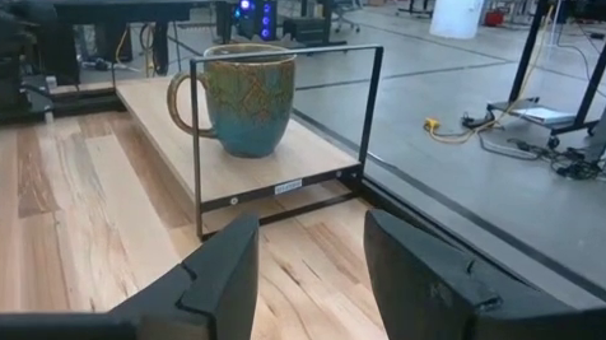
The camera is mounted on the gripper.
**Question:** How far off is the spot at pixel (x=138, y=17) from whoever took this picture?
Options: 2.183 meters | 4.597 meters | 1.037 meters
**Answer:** 1.037 meters

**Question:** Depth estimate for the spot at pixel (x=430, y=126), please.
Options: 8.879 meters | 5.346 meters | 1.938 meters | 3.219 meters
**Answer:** 3.219 meters

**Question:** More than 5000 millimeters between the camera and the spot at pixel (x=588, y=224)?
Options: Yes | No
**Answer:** No

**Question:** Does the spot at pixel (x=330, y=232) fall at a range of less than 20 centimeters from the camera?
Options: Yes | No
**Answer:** No

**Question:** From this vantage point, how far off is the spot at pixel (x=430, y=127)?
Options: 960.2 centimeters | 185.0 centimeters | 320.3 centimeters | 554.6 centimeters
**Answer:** 320.3 centimeters

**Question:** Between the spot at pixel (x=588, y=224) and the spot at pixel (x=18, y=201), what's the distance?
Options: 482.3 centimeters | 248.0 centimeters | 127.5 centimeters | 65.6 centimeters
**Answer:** 248.0 centimeters

